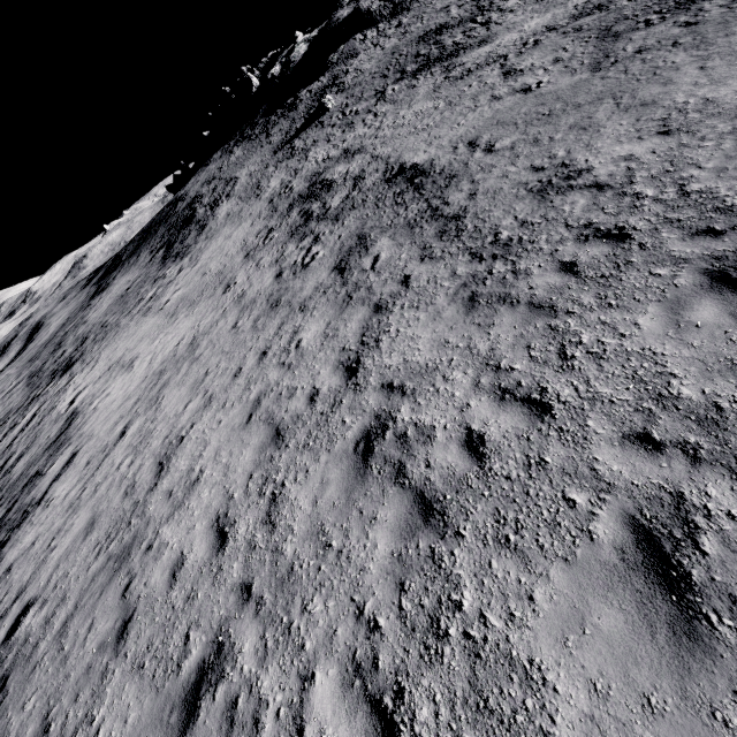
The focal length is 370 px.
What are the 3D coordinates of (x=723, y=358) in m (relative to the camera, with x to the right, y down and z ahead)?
(4.31, -0.12, 4.47)

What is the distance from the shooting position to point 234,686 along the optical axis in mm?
4707

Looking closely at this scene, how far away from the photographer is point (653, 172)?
7781 millimetres

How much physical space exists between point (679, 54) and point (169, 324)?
23.3 meters

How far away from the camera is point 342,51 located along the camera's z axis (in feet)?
157

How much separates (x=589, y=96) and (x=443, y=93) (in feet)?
42.8

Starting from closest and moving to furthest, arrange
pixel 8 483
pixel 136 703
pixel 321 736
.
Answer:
1. pixel 321 736
2. pixel 136 703
3. pixel 8 483

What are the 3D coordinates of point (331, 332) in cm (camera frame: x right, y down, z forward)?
(-103, -100, 1011)

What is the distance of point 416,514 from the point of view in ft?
16.7

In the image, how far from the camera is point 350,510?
224 inches

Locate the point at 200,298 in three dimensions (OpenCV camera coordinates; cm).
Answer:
(-936, -389, 2058)

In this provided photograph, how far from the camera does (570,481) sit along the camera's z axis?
4.38 m

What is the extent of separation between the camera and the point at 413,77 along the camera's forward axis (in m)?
29.2

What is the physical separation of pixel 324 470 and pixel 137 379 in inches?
531

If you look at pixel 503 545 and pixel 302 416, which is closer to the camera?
pixel 503 545

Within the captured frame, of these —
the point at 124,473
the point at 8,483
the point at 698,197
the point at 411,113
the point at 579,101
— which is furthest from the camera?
the point at 411,113

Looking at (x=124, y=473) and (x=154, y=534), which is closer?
(x=154, y=534)

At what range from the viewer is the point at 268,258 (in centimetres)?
1897

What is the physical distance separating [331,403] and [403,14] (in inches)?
2145

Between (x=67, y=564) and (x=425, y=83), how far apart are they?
32681 mm

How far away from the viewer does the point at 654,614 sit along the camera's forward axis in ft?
10.7

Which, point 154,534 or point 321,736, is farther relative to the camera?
point 154,534

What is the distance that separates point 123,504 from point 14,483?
994 centimetres
